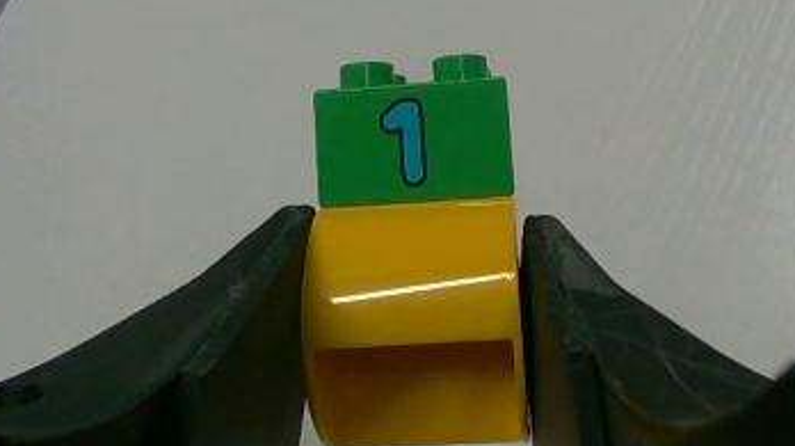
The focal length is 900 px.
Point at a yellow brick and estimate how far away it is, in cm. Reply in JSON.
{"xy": [412, 362], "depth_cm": 13.2}
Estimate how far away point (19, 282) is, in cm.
44.6
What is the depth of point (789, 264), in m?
0.294
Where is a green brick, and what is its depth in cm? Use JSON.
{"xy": [412, 142], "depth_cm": 14.5}
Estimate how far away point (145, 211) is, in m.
0.423
